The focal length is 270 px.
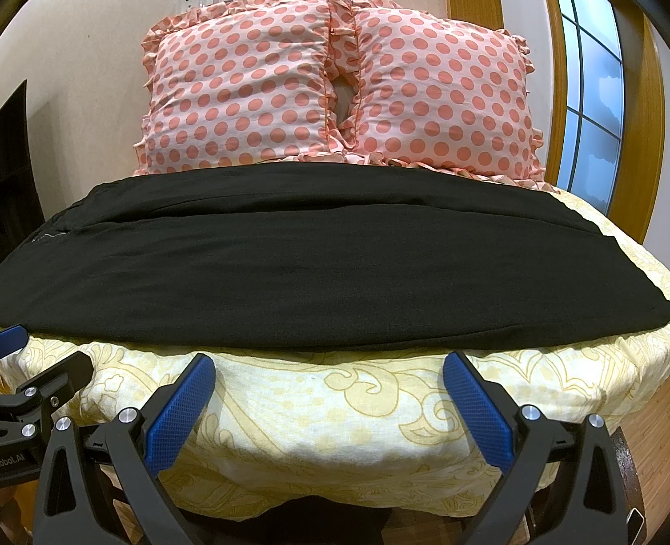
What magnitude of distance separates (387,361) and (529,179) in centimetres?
56.6

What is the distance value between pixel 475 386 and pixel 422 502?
7.1 centimetres

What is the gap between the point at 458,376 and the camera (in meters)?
0.090

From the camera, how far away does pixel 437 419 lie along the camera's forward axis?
87 millimetres

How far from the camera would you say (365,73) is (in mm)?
438

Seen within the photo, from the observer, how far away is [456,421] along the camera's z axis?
0.086 meters

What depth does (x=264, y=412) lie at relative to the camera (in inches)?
3.57

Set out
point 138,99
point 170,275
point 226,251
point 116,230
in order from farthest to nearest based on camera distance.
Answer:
point 138,99 → point 116,230 → point 226,251 → point 170,275

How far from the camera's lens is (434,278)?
153 millimetres

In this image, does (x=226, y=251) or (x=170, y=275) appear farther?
(x=226, y=251)

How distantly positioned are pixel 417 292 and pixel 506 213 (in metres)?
0.201

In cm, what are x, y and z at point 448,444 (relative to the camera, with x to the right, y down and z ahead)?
(4.2, 6.2, 7.9)

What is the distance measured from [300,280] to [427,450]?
0.109 meters

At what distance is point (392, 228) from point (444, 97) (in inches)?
14.50

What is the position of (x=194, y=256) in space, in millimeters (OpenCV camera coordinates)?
(-103, -12, 181)

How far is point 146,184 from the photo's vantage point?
0.366m

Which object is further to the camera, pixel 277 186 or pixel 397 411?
pixel 277 186

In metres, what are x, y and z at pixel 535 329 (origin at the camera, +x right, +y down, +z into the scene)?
(0.105, 0.029, 0.113)

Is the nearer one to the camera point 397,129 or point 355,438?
point 355,438

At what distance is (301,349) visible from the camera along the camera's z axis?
11.7 centimetres

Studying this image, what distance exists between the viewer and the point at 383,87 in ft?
1.378

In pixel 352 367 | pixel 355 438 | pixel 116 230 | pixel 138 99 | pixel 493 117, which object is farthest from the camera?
pixel 138 99

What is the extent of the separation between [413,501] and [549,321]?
0.385ft
